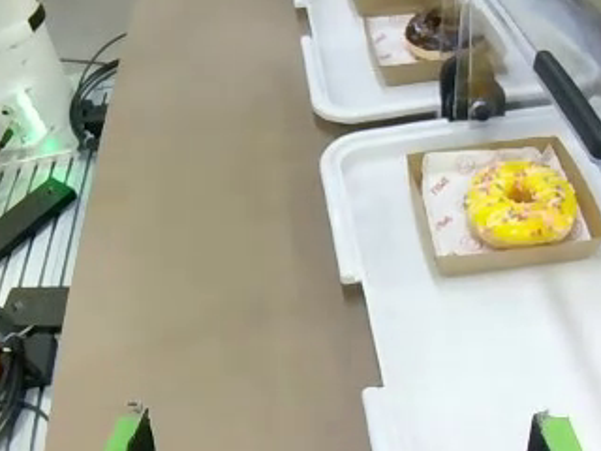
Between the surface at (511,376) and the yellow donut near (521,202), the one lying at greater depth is the yellow donut near (521,202).
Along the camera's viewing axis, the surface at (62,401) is 20 inches out.
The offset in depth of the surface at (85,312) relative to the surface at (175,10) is -16 inches.
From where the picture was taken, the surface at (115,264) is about 24 inches away.
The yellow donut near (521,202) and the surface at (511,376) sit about 6 inches from each other.
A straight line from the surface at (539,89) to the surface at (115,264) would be 18 inches long.
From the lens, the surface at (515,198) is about 21 inches away.
